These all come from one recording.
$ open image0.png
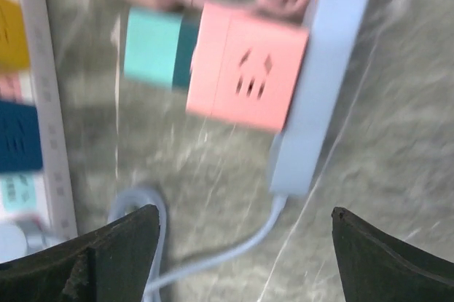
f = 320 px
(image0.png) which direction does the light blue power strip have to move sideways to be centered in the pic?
left

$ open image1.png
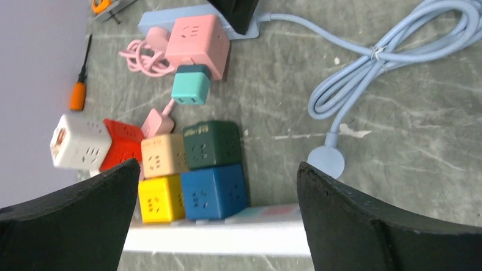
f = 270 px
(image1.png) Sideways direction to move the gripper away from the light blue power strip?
right

